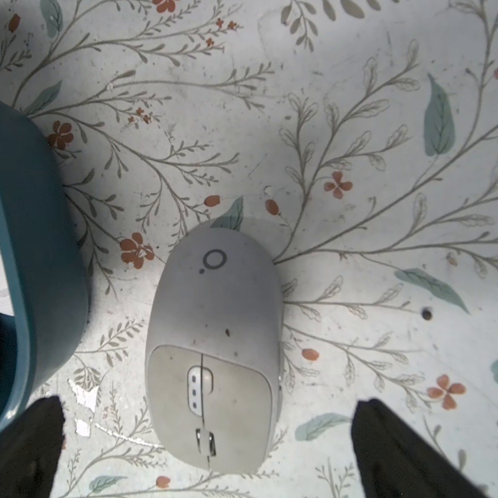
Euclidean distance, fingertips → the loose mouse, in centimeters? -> Approx. 4.7 cm
